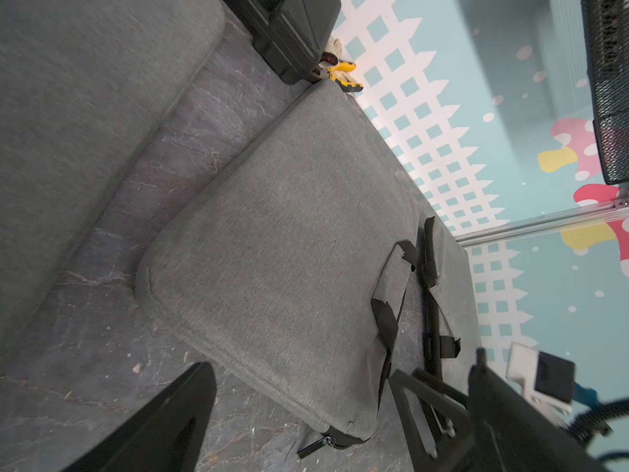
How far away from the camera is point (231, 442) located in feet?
0.755

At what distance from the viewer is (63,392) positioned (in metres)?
0.174

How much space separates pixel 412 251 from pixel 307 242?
0.889 ft

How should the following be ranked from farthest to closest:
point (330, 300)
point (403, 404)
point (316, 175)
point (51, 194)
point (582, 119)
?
1. point (582, 119)
2. point (316, 175)
3. point (330, 300)
4. point (403, 404)
5. point (51, 194)

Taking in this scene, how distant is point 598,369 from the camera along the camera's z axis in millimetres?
517

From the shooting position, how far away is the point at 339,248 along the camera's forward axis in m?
0.330

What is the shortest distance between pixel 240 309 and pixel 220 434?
97mm

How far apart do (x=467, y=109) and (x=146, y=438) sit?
667mm

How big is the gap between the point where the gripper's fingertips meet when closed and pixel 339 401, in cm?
21.1

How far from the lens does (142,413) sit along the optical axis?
0.247 ft

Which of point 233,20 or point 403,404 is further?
point 233,20

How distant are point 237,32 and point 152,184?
0.231 meters

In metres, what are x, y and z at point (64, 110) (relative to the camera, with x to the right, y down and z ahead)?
(-0.151, -0.071, 0.172)

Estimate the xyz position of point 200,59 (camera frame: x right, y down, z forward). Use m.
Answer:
(-0.105, -0.153, 0.251)

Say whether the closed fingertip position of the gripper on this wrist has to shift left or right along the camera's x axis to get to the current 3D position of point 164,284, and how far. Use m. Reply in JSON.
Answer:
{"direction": "left", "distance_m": 0.109}

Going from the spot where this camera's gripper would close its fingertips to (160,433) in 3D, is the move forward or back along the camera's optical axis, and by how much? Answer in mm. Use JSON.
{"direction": "back", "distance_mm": 19}

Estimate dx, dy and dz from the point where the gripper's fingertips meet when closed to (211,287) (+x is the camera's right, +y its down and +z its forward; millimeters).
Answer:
(-86, -11, 115)

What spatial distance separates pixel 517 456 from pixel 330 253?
252 millimetres

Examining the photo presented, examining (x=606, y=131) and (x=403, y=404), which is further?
(x=606, y=131)

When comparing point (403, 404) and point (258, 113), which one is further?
point (258, 113)

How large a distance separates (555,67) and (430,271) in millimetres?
418

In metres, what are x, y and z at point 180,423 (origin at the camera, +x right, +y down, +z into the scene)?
(-0.040, 0.053, 0.085)

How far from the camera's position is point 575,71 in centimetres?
43.2

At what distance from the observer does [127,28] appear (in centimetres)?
20.9

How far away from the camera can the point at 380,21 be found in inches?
17.96

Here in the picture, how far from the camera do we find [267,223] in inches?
10.21

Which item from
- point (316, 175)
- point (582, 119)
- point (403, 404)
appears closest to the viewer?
point (403, 404)
